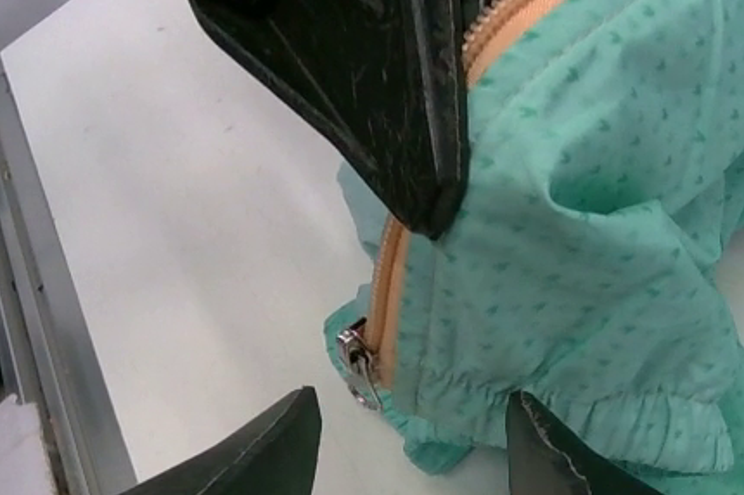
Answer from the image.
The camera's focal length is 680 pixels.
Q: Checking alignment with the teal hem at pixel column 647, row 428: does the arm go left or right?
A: right
